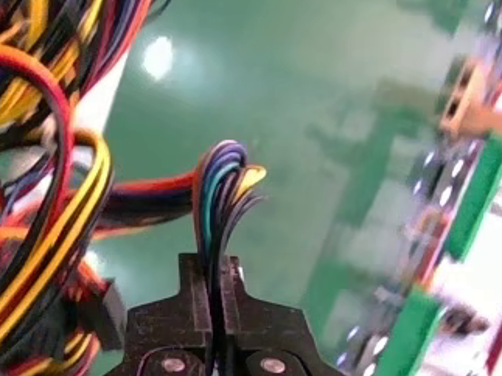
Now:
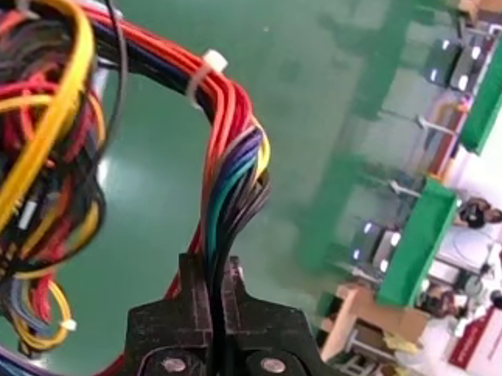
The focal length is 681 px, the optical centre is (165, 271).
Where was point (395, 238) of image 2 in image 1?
[381, 342]
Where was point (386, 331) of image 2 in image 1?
out of view
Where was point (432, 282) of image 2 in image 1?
out of view
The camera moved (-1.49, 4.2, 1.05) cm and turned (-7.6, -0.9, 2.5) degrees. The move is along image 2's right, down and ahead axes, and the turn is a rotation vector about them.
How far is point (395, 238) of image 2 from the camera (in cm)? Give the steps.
Match in image 1: (381, 342)
Lens distortion: small
Without the rotation = (381, 342) rotated by (7.6, 0.9, -2.5) degrees = (393, 242)
Disparity in y = 242 − 238 = 4 px, too small to triangulate
Depth by eye ≈ 611.6 cm
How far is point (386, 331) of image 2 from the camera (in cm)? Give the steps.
Match in image 1: out of view, so can't triangulate
Depth by eye ≈ 613.3 cm
